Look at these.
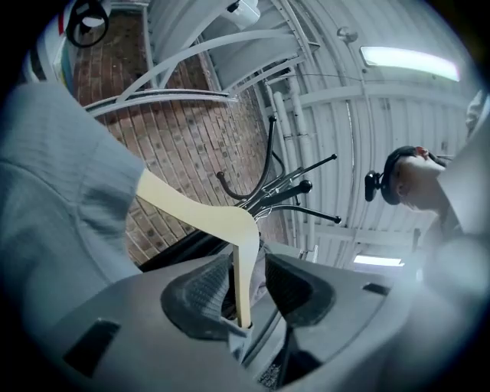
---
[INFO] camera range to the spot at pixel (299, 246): 194 cm
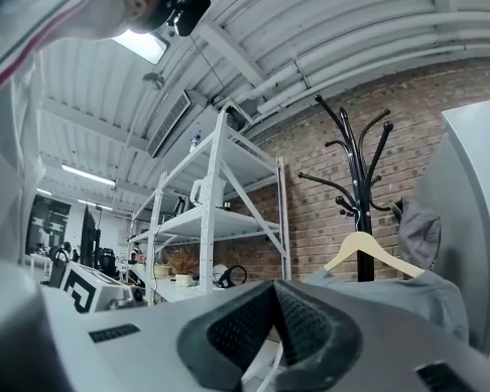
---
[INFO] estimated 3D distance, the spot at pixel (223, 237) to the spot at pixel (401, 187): 155 cm
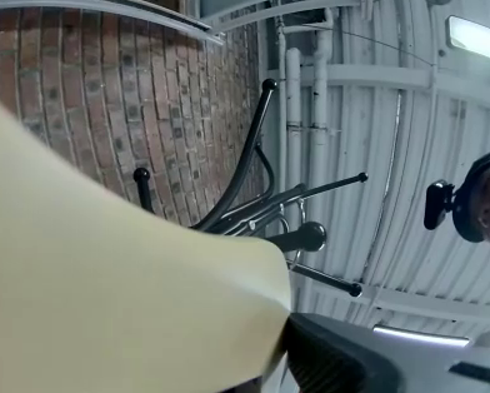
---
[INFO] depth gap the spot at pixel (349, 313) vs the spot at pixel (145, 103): 134 cm
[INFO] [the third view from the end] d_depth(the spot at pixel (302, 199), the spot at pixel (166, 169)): 98 cm
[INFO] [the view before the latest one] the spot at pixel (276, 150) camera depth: 145 cm
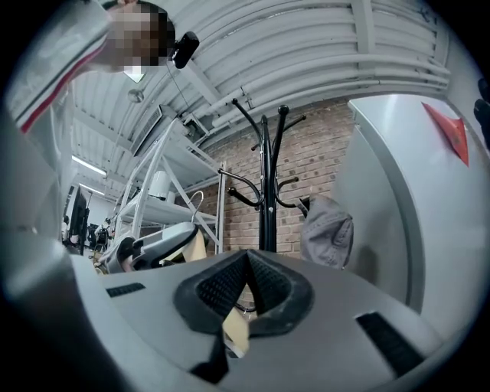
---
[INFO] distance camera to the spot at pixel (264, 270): 8 cm
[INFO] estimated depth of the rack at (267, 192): 34 cm
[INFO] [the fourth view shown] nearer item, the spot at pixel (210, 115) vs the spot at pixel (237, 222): the spot at pixel (237, 222)
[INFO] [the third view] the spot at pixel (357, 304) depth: 185 cm
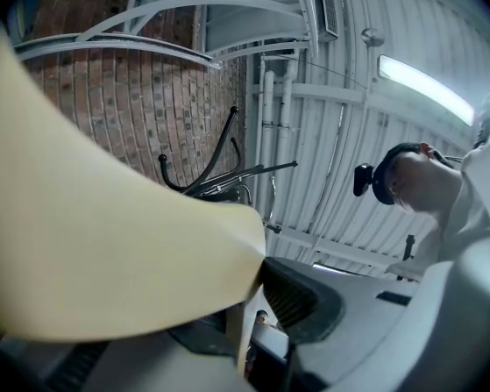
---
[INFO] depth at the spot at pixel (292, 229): 215 cm
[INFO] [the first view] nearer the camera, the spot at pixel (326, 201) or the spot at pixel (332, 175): the spot at pixel (332, 175)
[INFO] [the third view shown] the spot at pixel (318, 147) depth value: 118 cm
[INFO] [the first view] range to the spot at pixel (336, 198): 155 cm
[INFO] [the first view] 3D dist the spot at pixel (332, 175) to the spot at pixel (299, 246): 136 cm
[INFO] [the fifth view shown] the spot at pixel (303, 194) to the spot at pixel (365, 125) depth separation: 78 cm
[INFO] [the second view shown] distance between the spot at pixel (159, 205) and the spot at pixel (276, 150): 126 cm
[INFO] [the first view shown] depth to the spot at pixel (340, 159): 127 cm
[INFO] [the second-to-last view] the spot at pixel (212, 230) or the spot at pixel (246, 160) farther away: the spot at pixel (246, 160)
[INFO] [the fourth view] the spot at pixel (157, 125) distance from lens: 130 cm
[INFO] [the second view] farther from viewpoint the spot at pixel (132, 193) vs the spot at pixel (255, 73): the spot at pixel (132, 193)
